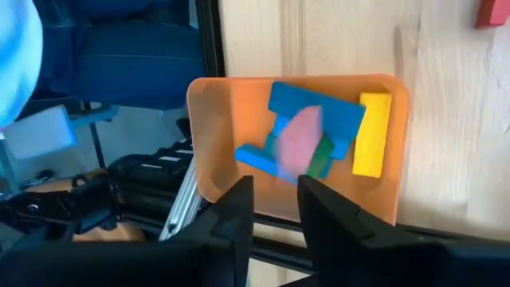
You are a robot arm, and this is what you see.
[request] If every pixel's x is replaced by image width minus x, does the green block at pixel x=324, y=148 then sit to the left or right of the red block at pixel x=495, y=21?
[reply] Right.
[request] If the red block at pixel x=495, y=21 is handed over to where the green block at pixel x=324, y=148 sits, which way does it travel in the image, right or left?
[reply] Left.
